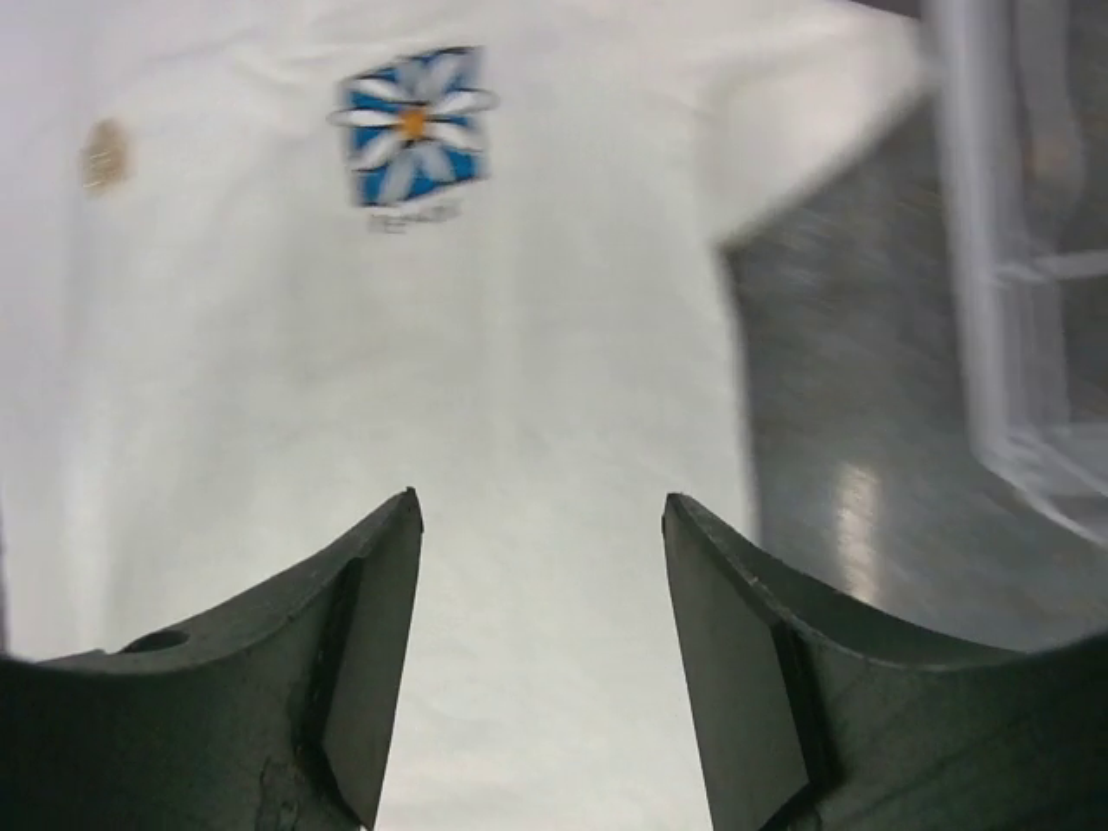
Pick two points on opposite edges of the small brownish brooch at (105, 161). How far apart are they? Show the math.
Physical span ~ 4.2 cm
Edges: (105, 120), (105, 189)
Span in the image = 189 - 120 = 69 px
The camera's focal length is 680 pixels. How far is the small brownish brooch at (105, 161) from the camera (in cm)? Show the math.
Distance = focal length * physical span / span in the image = 680 * 4.2 / 69 = 41.4 cm
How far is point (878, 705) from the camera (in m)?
0.054
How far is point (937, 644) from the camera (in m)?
0.070
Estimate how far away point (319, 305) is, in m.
0.364
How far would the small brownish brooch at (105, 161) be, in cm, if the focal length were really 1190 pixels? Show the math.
Distance = focal length * physical span / span in the image = 1190 * 4.2 / 69 = 72.4 cm
